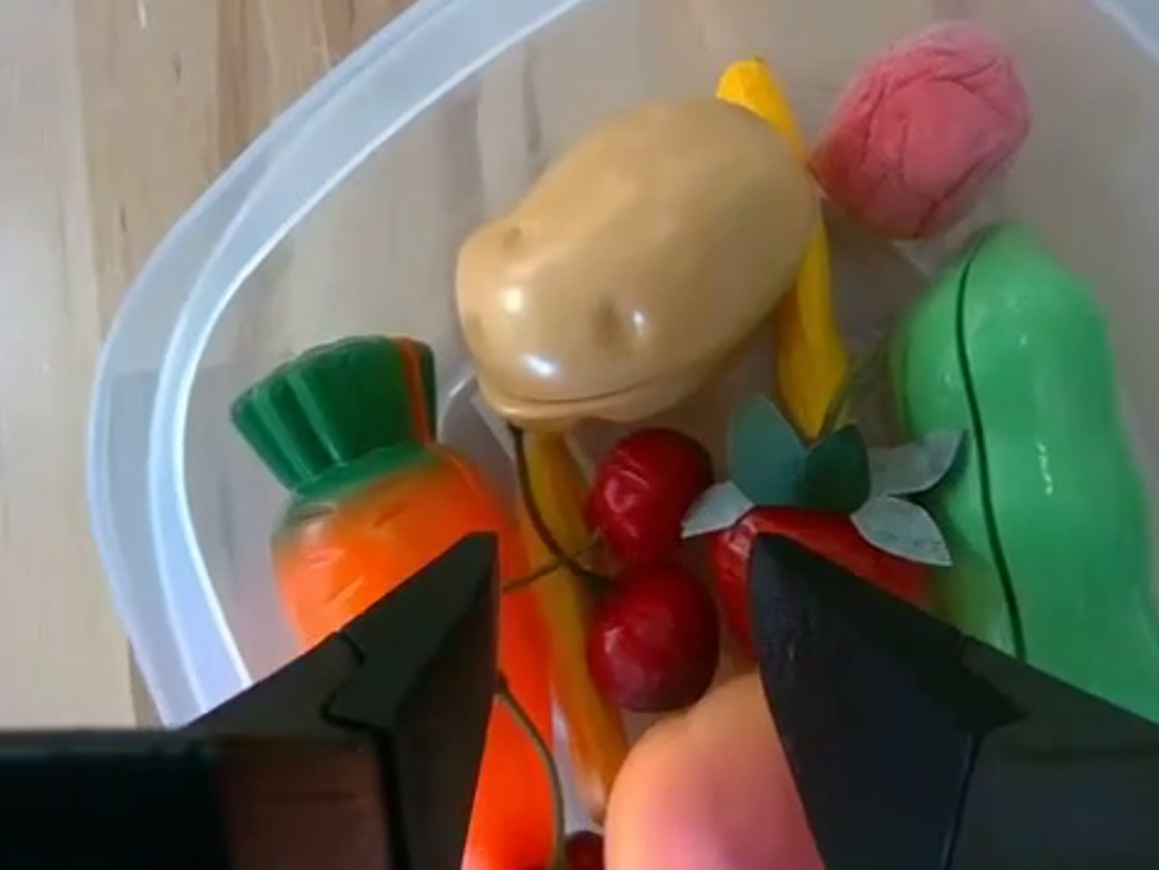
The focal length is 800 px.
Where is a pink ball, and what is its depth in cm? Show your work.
Location: (929, 126)
Edge pixels: (858, 74), (989, 180)
Span in the image = √((989 − 858)² + (180 − 74)²) = 169 px
True span ≈ 2.7 cm
Depth = focal length × true span / span in the image = 800 × 2.7 / 169 = 12.8 cm
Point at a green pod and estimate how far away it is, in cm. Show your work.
Location: (1005, 376)
Edge pixels: (940, 521), (1135, 466)
Span in the image = √((1135 − 940)² + (521 − 466)²) = 203 px
True span ≈ 2.9 cm
Depth = focal length × true span / span in the image = 800 × 2.9 / 203 = 11.4 cm
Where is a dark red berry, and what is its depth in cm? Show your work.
Location: (655, 621)
Edge pixels: (651, 564), (651, 711)
Span in the image = 711 − 564 = 147 px
True span ≈ 2.3 cm
Depth = focal length × true span / span in the image = 800 × 2.3 / 147 = 12.5 cm
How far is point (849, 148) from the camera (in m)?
0.129
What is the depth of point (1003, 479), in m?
0.114
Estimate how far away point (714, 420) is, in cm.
14.0
